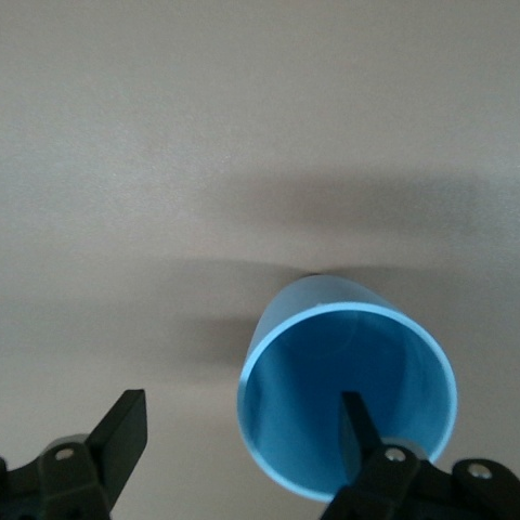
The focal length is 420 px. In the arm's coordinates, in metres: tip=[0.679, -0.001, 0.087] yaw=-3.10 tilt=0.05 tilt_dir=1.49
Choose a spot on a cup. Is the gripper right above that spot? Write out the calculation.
Cup: at (306, 379)
Spot straight below the gripper: (250, 355)
Error right in the picture ≈ 0.030 m
Error up in the picture ≈ -0.007 m
Picture right, in the arm's axes = (cos(yaw), sin(yaw)) = (cos(-3.10), sin(-3.10)) = (-0.999, -0.042)
Picture up, in the arm's axes = (-sin(yaw), cos(yaw)) = (0.042, -0.999)
Move = error right × picture right + error up × picture up = 0.030 × (-0.999, -0.042) + (-0.007) × (0.042, -0.999) = (-0.030, 0.006) m
New position = tip + move = (0.679, -0.001) + (-0.030, 0.006) = (0.649, 0.005) m
Length of the move = √((-0.030)² + 0.006²) = 0.031 m
Lined up (within 0.02 m)? 0.031 ≥ 0.02, so no
